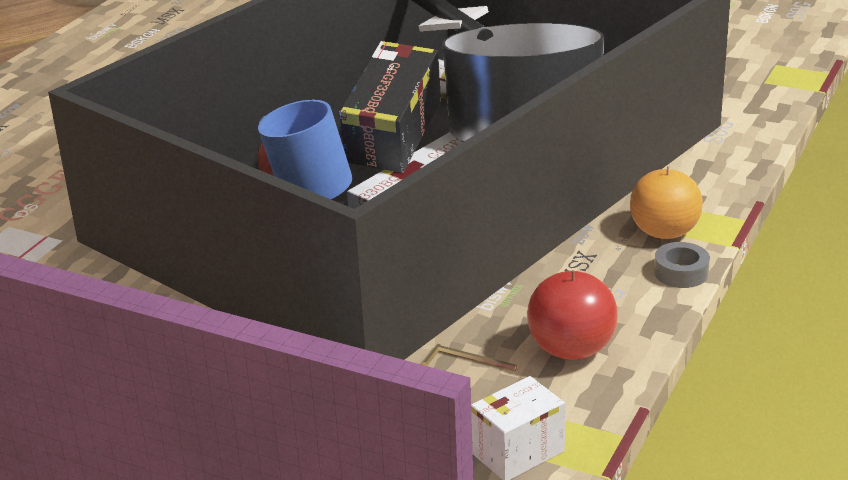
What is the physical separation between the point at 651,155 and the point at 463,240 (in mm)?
321

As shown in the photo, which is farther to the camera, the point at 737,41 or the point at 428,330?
the point at 737,41

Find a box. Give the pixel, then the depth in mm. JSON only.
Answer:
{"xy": [391, 106], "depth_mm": 1457}

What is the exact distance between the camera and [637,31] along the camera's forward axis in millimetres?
1641

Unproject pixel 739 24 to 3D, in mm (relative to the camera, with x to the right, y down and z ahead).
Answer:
(409, -279, 1870)

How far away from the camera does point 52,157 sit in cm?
163.6

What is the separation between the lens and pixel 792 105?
5.486 feet

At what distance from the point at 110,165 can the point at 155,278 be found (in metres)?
0.120

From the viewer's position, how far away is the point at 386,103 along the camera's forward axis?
1.461 m

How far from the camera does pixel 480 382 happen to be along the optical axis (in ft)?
4.114

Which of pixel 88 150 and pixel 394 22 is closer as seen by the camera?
pixel 88 150

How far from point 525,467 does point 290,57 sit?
0.652 metres

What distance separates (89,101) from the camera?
1.368m

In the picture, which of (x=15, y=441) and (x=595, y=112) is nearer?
(x=15, y=441)

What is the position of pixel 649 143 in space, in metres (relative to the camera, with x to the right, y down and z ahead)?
(0.237, -0.101, 1.517)

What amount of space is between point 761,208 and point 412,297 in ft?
1.401

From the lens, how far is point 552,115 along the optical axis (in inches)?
53.10

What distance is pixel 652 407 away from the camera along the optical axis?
4.007ft
